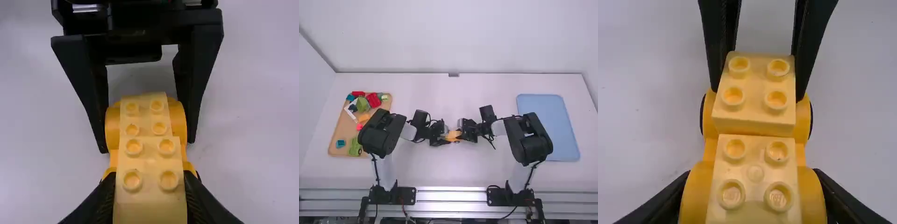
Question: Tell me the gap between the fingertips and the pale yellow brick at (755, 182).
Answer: Approximately 0.030 metres.

